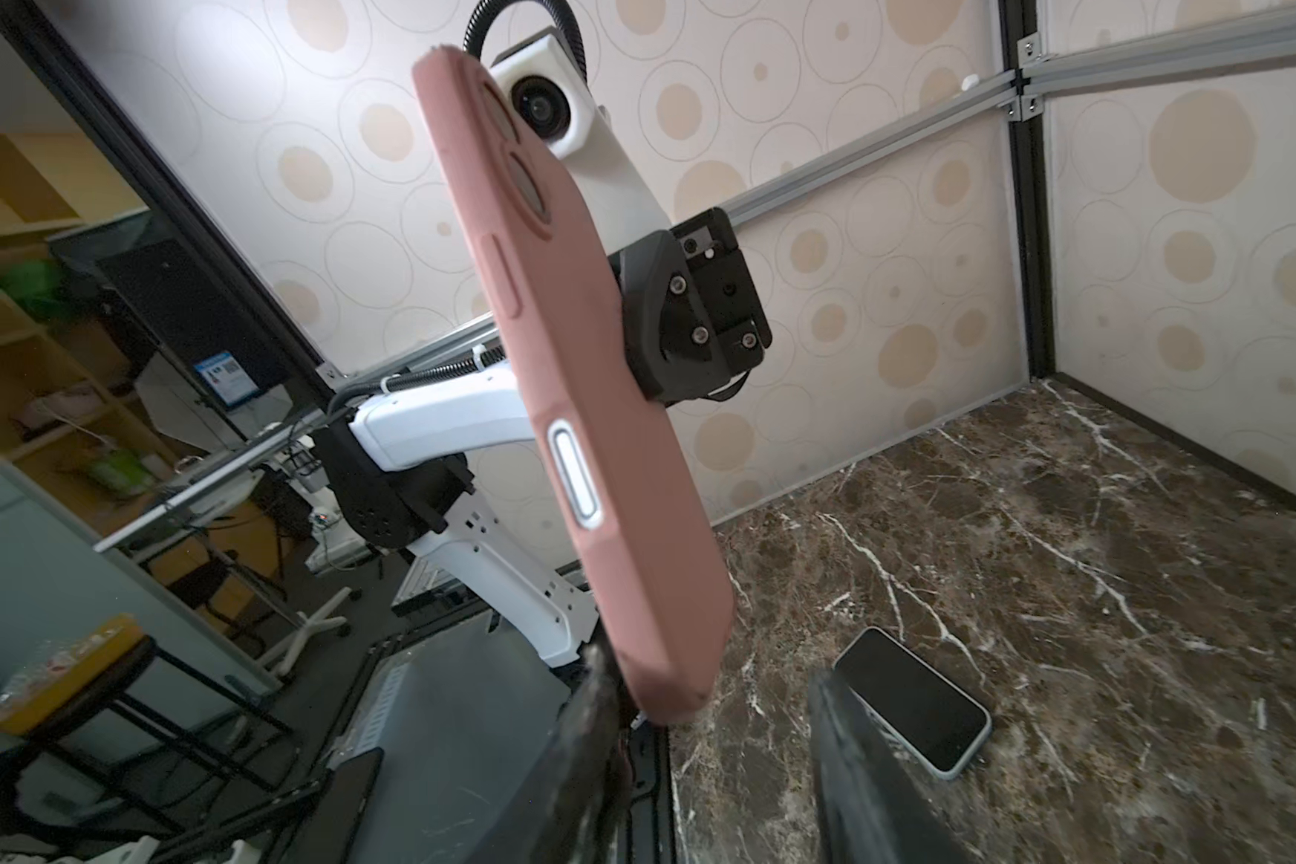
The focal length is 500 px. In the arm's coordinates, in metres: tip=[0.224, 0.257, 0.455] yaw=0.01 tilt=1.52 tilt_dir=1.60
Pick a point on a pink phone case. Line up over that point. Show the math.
Pink phone case: at (656, 571)
Going straight down, the gripper lands at: (710, 704)
Error right in the image ≈ -0.007 m
Error up in the image ≈ 0.019 m
Image right, in the arm's axes = (cos(yaw), sin(yaw)) = (cos(0.01), sin(0.01)) = (1.000, 0.010)
Image up, in the arm's axes = (-sin(yaw), cos(yaw)) = (-0.010, 1.000)
Move = error right × image right + error up × image up = -0.007 × (1.000, 0.010) + 0.019 × (-0.010, 1.000) = (-0.007, 0.019) m
New position = tip + move = (0.224, 0.257) + (-0.007, 0.019) = (0.217, 0.276) m
Distance to move = √((-0.007)² + 0.019²) = 0.02025 m
Lined up already (within 0.02 m)? 0.02025 ≥ 0.02, so no
